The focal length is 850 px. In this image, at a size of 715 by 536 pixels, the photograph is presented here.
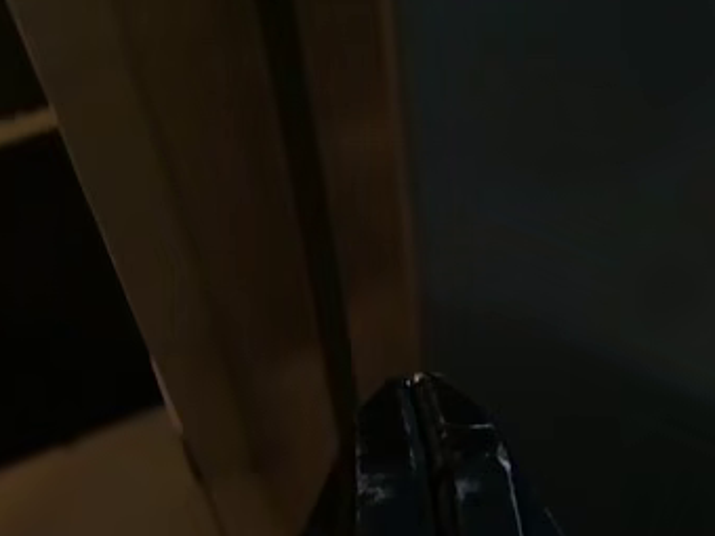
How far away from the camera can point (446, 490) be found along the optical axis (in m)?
0.080

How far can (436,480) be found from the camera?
81 millimetres

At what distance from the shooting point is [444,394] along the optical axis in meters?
0.095

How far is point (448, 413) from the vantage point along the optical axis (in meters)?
0.092

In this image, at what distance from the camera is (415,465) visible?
8.3 cm

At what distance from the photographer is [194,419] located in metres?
0.929

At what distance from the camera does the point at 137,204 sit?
814 mm

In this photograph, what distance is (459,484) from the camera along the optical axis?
3.16 inches
